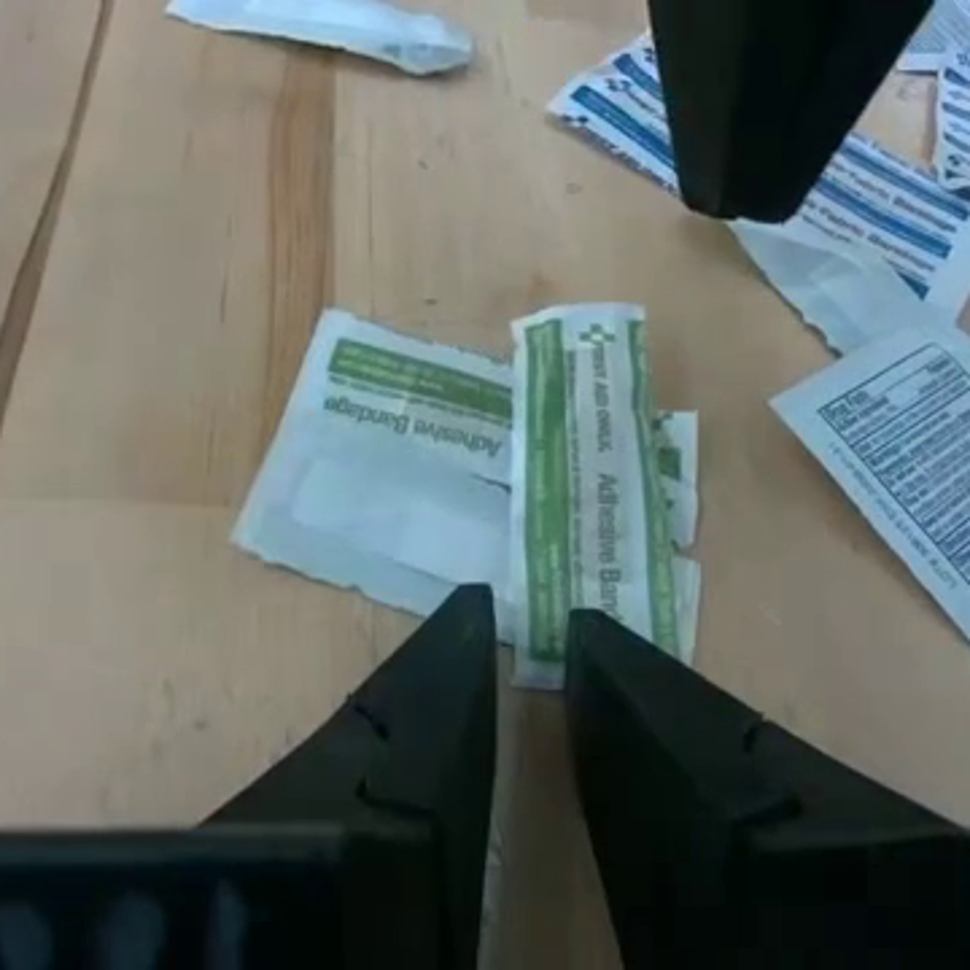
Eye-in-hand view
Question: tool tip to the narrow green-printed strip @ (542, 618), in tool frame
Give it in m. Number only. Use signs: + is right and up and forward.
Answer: [+0.003, +0.002, +0.004]

